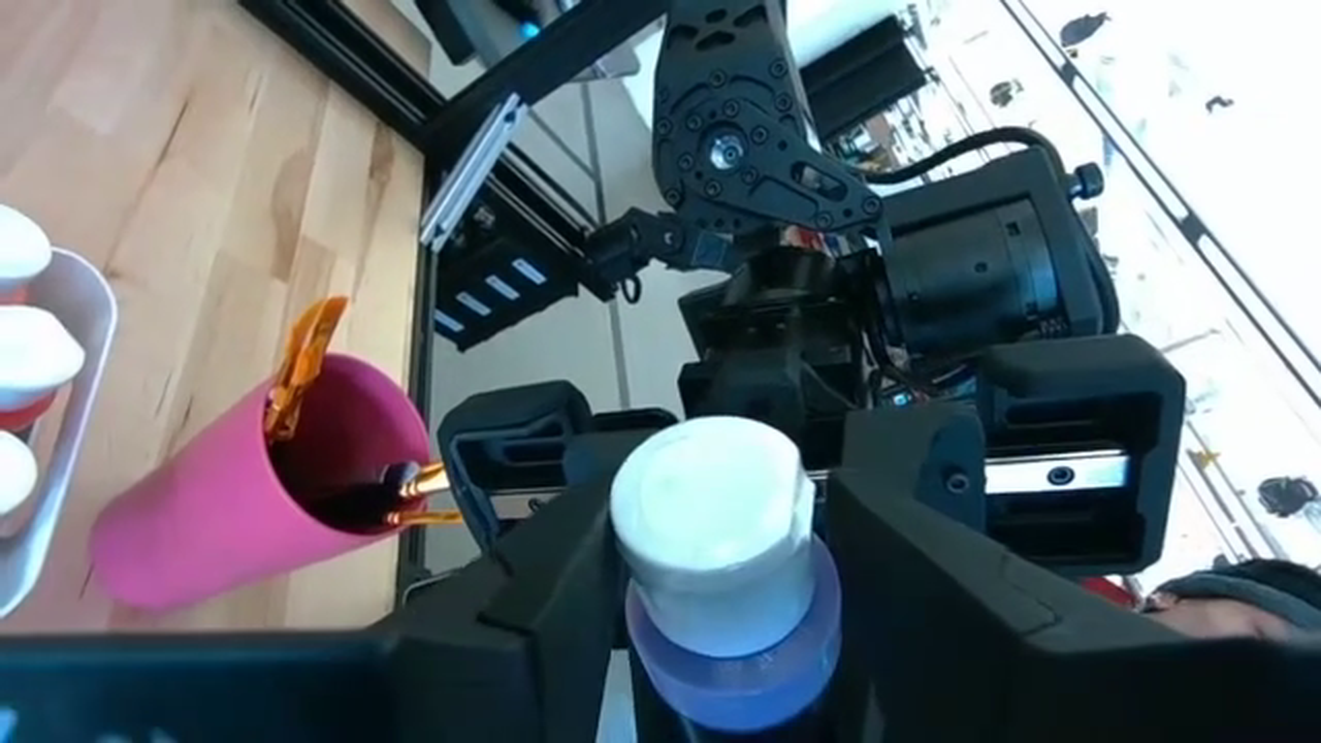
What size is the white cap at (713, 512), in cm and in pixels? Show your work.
Physical size ≈ 3.4 cm
Edges: (713, 417), (713, 655)
Size in the image = 655 − 417 = 238 px
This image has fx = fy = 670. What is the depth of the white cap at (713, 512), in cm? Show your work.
Distance from the camera = focal length × physical size ÷ size in the image = 670 × 3.4 ÷ 238 = 9.6 cm
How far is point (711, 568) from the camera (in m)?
0.084
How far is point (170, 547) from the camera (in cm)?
25.4
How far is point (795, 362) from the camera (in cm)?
18.8
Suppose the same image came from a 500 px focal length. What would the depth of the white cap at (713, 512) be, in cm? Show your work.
Distance from the camera = focal length × physical size ÷ size in the image = 500 × 3.4 ÷ 238 = 7.1 cm
